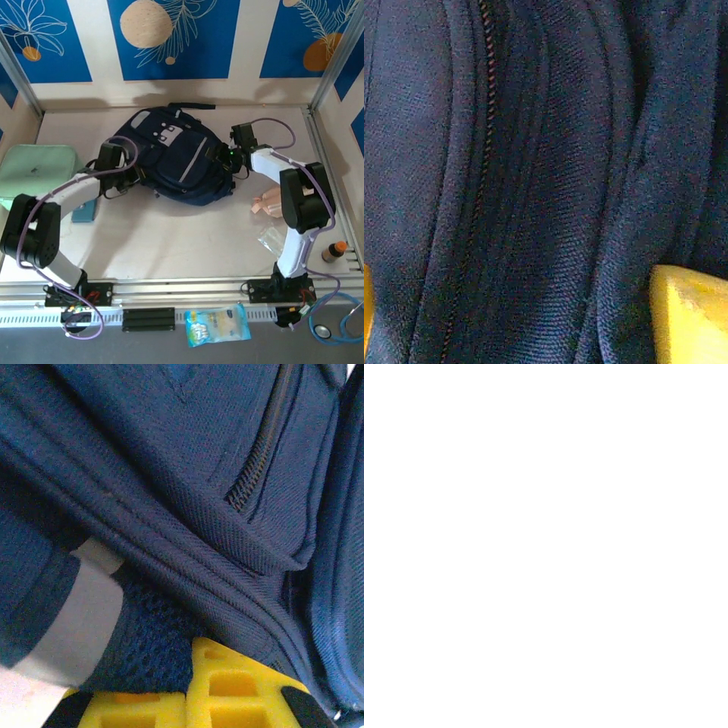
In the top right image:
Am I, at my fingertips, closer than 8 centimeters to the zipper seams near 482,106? Yes
